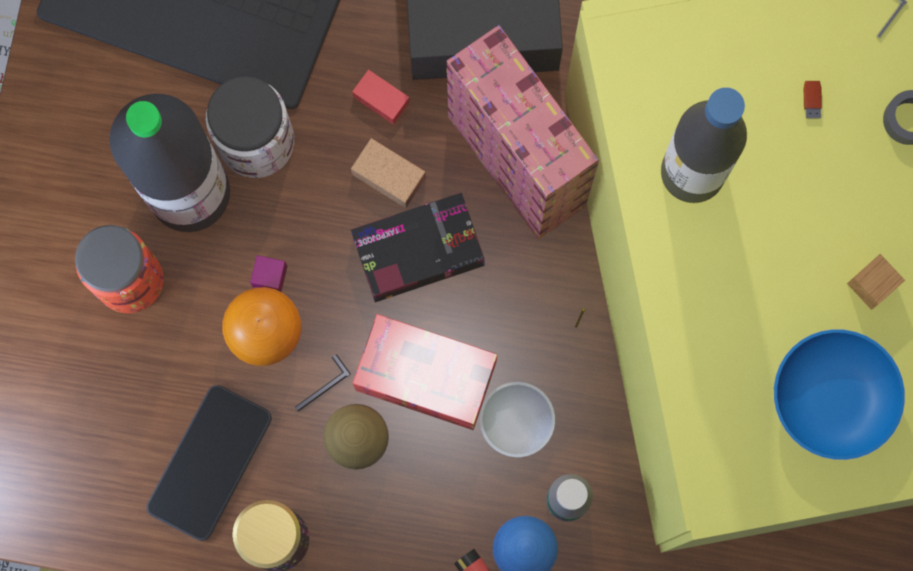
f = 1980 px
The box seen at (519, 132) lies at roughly 1.9m from the camera.
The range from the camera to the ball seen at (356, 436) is 2.0m.
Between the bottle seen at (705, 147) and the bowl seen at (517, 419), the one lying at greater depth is the bowl.
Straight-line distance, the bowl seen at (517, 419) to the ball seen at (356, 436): 0.2m.
